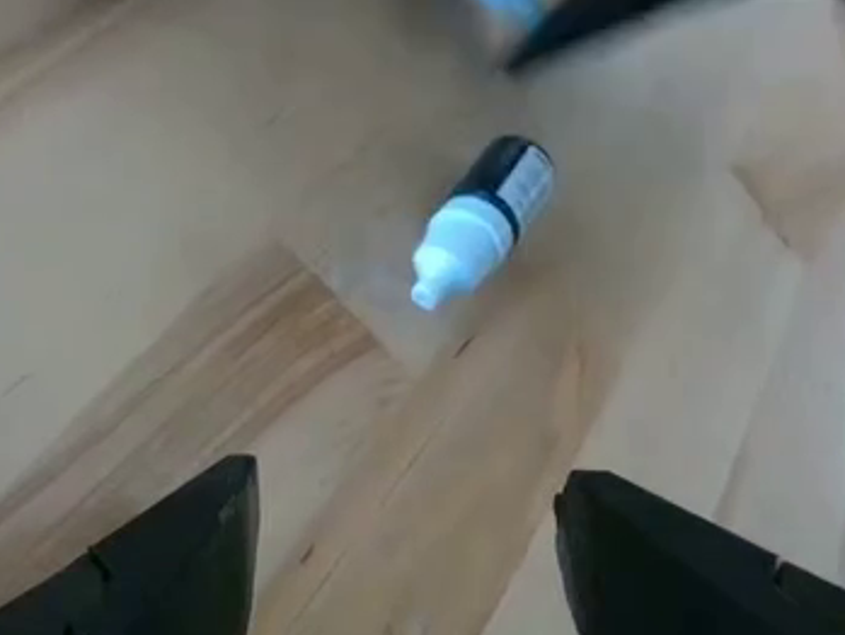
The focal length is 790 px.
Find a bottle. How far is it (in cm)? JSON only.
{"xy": [497, 199], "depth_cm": 17.3}
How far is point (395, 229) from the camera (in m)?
0.181
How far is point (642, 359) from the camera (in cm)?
21.4
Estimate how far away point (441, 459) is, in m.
0.170
